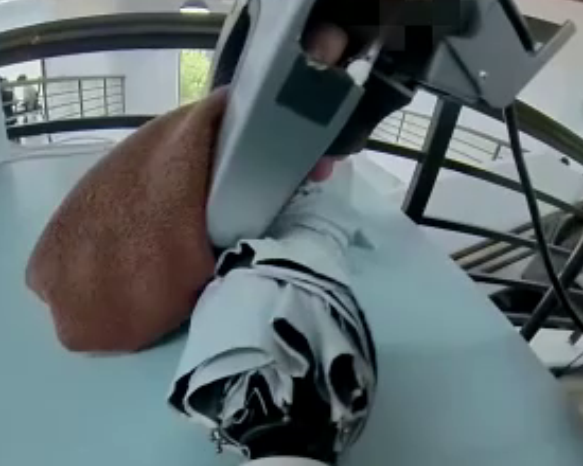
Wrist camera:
**Less than 4 centimeters between the lens and the folded umbrella at pixel <276, 346>? Answer in JSON.**
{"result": false}

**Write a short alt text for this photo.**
A grey gripper reaches over a folded pale umbrella beside a brown cloth on a light blue surface.

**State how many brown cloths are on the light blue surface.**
There is one brown cloth.

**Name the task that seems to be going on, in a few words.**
Handling a folded umbrella

**Depth of point <238, 157> from the viewer (centimetres)? Answer in JSON.**
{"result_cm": 11}

